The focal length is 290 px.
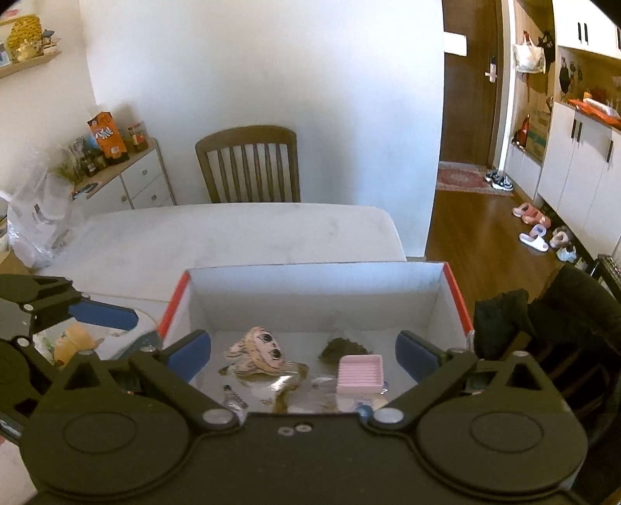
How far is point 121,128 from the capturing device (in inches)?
42.62

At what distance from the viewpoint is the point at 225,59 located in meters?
0.920

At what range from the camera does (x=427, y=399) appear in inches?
2.39

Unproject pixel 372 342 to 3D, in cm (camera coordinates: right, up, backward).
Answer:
(8.1, -9.1, -32.8)

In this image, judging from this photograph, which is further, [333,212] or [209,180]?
[209,180]

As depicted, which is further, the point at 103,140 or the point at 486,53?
the point at 486,53

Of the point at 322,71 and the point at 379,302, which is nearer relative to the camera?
the point at 379,302

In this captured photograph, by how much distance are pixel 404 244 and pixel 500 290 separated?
0.614 metres

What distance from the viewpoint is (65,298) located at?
156 millimetres

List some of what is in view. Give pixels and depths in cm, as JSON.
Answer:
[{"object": "pink tray", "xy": [360, 374], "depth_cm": 25.4}, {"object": "wooden chair", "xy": [248, 163], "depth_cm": 121.5}, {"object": "white wall", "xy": [252, 66], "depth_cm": 93.8}]

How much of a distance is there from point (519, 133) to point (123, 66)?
9.599 feet

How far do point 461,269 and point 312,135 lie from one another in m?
1.074

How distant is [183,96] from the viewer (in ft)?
3.397

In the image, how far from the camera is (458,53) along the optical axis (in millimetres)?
1747

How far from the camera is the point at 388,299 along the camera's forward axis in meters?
0.305

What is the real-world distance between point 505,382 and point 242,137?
48.37 inches

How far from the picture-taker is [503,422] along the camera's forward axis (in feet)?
0.147

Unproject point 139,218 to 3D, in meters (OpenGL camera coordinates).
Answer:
(-0.417, 0.120, -0.642)
